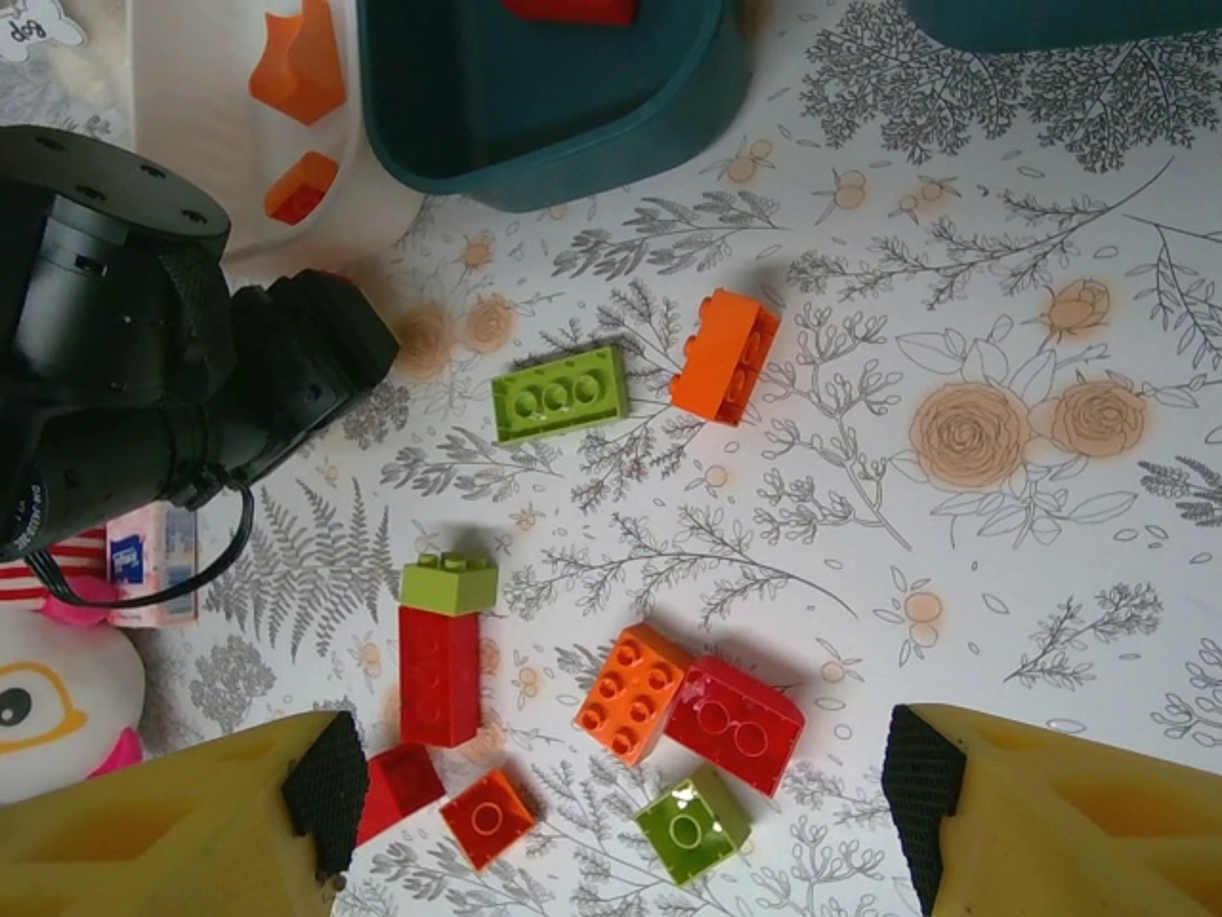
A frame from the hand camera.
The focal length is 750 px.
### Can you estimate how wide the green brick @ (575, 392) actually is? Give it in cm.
3.2 cm

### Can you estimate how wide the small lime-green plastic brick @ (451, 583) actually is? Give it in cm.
2.6 cm

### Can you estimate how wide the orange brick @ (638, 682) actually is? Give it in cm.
3.0 cm

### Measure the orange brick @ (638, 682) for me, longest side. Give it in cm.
4.9 cm

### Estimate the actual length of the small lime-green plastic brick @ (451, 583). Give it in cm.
4.4 cm

